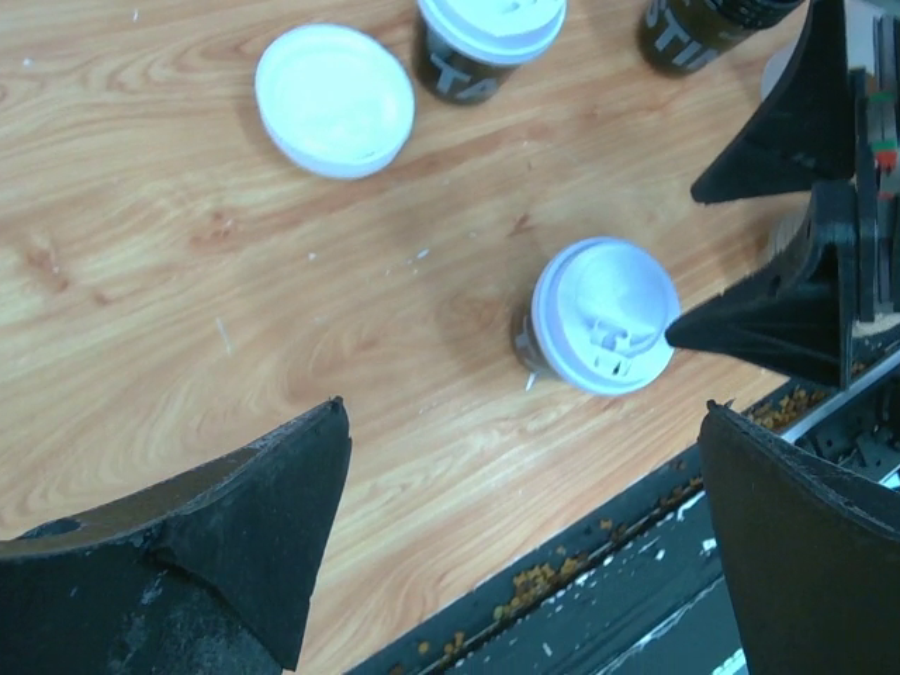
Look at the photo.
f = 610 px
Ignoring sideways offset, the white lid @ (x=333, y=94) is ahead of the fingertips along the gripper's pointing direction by 27.1 centimeters.
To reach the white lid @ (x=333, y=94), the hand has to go left.
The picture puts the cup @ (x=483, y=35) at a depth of 33.1 centimeters.
